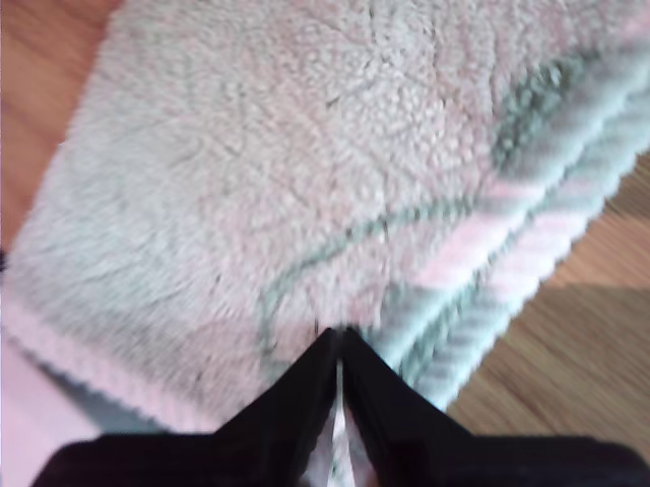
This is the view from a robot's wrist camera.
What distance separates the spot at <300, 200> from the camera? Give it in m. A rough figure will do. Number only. 0.13
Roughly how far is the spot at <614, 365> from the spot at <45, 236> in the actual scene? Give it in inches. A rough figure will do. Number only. 7
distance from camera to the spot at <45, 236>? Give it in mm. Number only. 172
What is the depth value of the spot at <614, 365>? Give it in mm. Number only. 118
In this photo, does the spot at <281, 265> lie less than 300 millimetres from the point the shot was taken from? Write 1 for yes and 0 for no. 1
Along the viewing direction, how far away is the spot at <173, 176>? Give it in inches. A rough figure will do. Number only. 6
